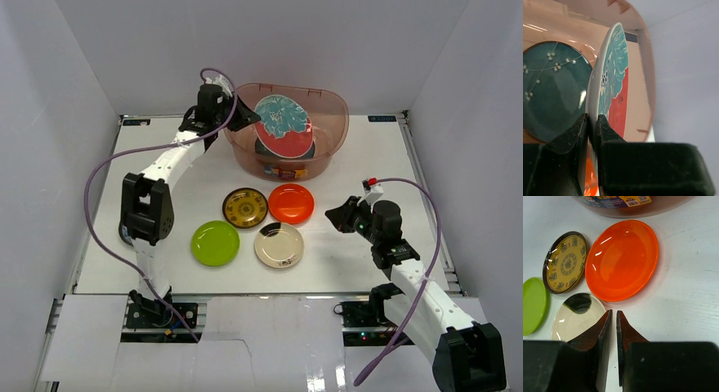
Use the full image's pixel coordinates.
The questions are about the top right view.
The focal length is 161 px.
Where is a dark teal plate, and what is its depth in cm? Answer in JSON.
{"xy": [547, 89], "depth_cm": 32.6}
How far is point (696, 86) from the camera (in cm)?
61.8
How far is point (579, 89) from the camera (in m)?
0.384
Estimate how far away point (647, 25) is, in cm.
68.1
